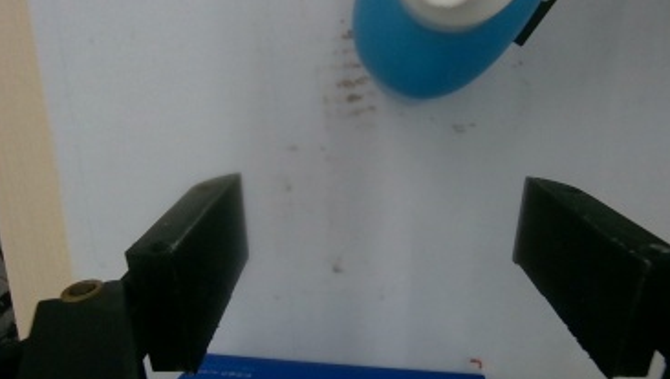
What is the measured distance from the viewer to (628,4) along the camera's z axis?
0.255 meters

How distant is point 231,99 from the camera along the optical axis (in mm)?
311

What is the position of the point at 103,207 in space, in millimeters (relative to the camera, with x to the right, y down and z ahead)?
(-200, 16, 346)

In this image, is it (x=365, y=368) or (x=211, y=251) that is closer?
(x=211, y=251)

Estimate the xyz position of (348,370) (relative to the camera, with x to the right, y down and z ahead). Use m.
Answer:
(0.011, 0.148, 0.324)

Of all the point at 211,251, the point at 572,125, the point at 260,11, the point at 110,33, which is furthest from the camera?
the point at 110,33

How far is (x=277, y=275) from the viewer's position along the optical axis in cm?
33.0

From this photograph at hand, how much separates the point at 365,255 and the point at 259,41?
18.3 centimetres

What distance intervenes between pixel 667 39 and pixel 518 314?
21.5 cm

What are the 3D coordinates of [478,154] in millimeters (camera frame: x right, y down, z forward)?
(105, -25, 288)

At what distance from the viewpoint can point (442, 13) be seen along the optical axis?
9.3 cm

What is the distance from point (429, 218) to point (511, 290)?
0.275 feet

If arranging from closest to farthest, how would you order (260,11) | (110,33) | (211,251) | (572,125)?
(211,251)
(572,125)
(260,11)
(110,33)

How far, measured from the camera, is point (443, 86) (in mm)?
130

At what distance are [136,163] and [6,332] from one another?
1.312 meters

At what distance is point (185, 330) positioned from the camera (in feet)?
0.238

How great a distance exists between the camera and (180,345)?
7.3 cm

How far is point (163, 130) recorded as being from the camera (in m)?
0.325

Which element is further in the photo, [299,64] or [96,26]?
[96,26]

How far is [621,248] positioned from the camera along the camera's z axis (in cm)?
7.2

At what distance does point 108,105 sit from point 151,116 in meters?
0.038

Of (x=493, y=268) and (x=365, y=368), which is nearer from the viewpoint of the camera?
(x=493, y=268)

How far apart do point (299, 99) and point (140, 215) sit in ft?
0.559
